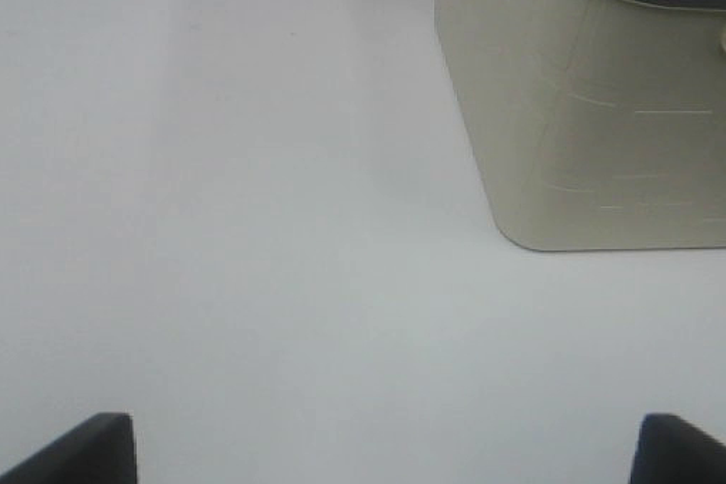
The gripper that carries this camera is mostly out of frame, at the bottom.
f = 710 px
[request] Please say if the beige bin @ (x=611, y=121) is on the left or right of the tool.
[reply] Right
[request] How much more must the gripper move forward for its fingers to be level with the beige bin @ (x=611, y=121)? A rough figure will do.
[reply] 0.29 m
